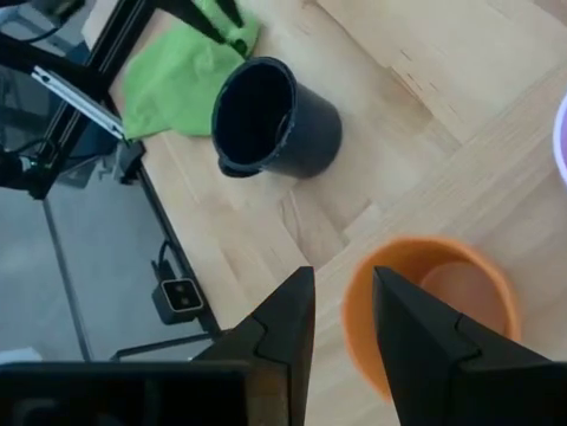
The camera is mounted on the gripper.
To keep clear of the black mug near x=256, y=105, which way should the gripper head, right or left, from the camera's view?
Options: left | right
right
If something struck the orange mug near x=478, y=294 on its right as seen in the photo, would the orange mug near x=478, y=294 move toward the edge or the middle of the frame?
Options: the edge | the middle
the middle
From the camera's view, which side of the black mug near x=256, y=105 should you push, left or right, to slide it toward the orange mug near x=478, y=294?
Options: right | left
left
